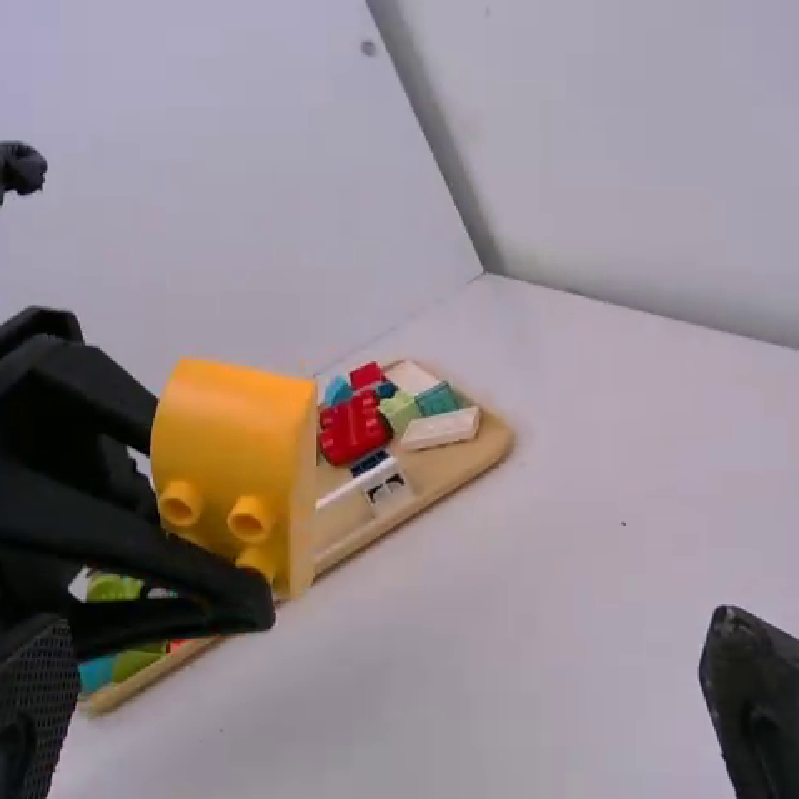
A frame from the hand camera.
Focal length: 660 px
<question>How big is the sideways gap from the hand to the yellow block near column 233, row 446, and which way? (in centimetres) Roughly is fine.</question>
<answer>3 cm left</answer>
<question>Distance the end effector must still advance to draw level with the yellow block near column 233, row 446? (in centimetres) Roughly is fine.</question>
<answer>5 cm</answer>
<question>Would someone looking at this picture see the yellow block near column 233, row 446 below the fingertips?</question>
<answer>no</answer>
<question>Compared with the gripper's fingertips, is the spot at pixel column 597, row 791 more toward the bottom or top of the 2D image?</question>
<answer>bottom</answer>
